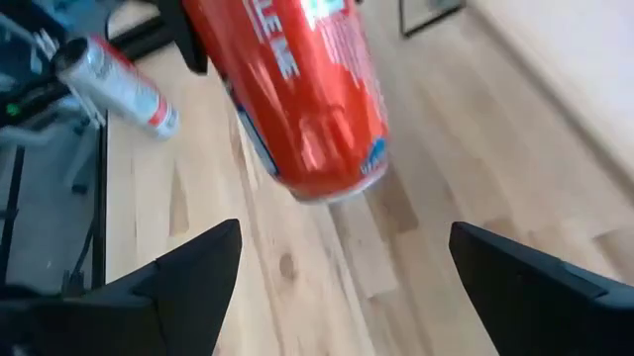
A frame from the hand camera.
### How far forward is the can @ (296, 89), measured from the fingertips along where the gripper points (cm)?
2.8 cm along the approach axis.

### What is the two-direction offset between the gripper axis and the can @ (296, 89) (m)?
You'd move 0.021 m to the left and 0.045 m up.

